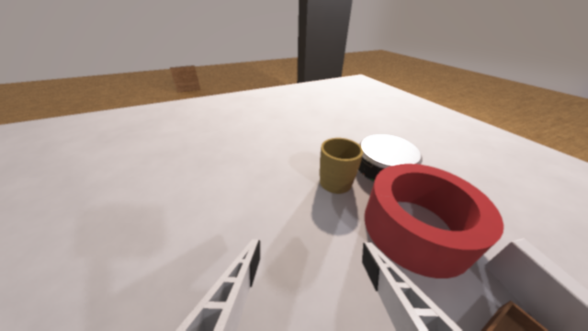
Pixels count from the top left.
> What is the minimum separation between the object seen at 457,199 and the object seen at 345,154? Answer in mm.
26
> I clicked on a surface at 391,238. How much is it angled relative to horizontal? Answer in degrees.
90
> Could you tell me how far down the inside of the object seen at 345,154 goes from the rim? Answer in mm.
53
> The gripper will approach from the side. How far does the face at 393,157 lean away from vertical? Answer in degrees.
90
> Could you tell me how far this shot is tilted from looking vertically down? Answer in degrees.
52
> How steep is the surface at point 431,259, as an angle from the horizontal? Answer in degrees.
90
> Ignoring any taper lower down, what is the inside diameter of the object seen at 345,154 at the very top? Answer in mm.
45
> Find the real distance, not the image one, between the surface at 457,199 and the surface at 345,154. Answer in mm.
130
